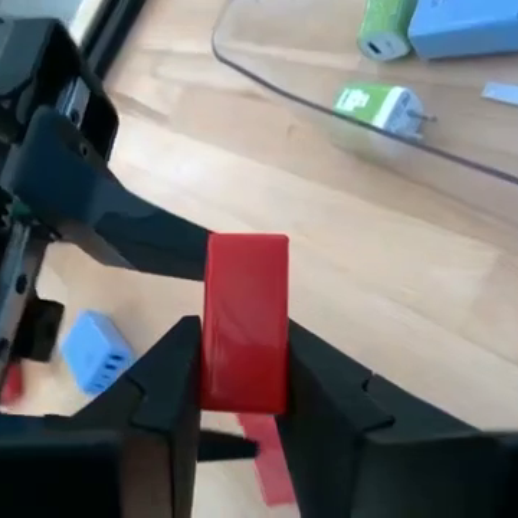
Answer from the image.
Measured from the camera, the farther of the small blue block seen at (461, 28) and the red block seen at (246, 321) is the small blue block.
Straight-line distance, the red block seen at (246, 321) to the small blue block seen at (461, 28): 25 cm.
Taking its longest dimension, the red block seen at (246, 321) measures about 3 cm.
